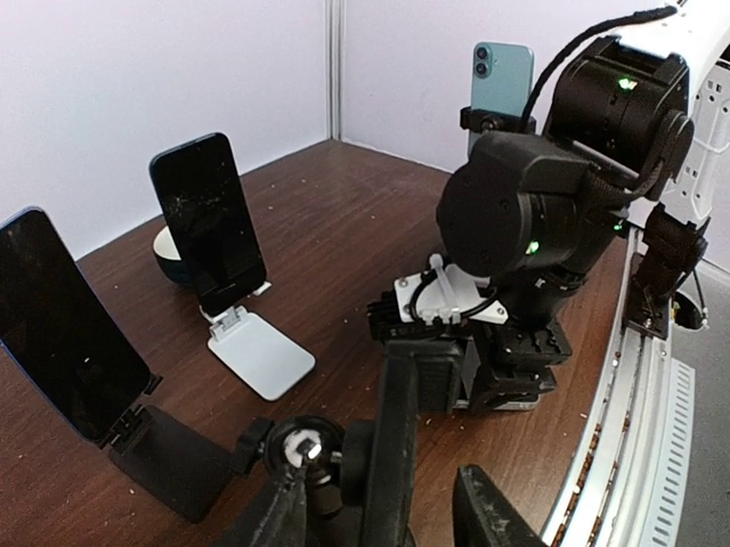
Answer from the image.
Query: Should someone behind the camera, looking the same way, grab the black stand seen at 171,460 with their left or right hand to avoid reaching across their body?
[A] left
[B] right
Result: [A] left
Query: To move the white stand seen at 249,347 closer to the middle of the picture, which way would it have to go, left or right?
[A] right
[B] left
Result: [A] right
